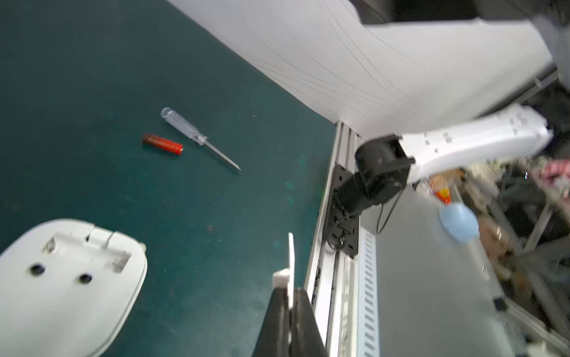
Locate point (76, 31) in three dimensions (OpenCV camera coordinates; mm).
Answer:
(-318, -210, 343)

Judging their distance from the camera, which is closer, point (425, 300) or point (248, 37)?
point (425, 300)

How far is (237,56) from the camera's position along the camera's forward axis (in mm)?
565

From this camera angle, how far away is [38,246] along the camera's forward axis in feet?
0.548

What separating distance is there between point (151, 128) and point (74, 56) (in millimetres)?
144

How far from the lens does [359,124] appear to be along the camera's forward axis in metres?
0.654

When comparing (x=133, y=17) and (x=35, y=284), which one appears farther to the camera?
(x=133, y=17)

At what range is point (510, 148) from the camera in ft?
1.082

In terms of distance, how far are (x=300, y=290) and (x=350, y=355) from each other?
0.263m

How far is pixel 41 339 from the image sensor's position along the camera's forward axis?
0.473ft

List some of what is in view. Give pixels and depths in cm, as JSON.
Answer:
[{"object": "alarm", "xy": [58, 293], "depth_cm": 15.9}]

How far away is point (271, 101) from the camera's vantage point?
0.529 meters

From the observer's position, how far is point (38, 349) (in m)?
0.141

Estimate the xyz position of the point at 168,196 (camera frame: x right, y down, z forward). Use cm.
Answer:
(-14.3, 2.1, 27.5)

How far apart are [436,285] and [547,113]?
0.351m

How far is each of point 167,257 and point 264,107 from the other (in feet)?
1.166

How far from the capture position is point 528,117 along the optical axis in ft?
1.089

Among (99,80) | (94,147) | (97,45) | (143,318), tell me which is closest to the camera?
(143,318)
